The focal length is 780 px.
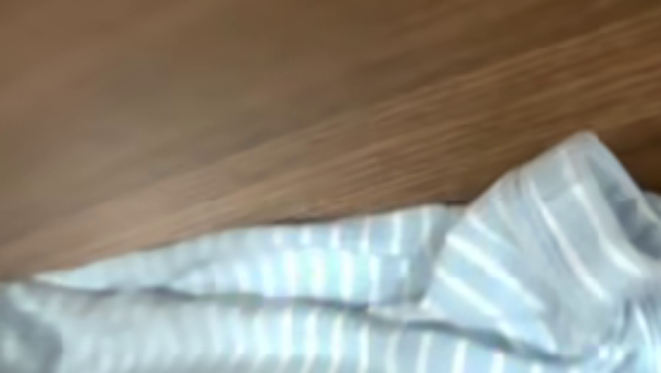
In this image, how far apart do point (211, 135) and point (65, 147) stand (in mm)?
71

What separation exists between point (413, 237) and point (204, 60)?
0.103m

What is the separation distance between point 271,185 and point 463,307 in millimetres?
83

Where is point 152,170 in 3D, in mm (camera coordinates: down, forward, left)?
(-6, 295, 67)

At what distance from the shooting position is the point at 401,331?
0.241 m

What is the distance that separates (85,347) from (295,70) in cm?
13.7

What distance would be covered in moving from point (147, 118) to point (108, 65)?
2.8 cm

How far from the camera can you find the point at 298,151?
0.267m

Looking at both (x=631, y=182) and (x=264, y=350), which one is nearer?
(x=631, y=182)

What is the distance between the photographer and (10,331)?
32.2 centimetres

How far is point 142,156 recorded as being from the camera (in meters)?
0.297

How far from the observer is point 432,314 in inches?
9.35

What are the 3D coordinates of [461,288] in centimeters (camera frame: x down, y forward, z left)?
(2.9, 22.5, -3.8)

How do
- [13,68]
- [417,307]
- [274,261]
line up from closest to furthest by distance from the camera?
[417,307] < [274,261] < [13,68]

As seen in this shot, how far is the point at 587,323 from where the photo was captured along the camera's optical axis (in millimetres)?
207

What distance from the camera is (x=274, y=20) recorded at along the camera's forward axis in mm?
272

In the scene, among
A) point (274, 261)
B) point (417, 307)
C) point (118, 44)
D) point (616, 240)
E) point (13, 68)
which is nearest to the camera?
point (616, 240)

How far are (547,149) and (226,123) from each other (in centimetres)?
11.4

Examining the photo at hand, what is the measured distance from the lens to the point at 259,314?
0.882ft

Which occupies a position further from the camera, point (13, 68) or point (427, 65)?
point (13, 68)

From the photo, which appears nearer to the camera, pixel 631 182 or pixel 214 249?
pixel 631 182

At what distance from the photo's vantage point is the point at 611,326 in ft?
0.669

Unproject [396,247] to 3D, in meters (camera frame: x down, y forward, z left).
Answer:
(0.019, 0.250, -0.021)
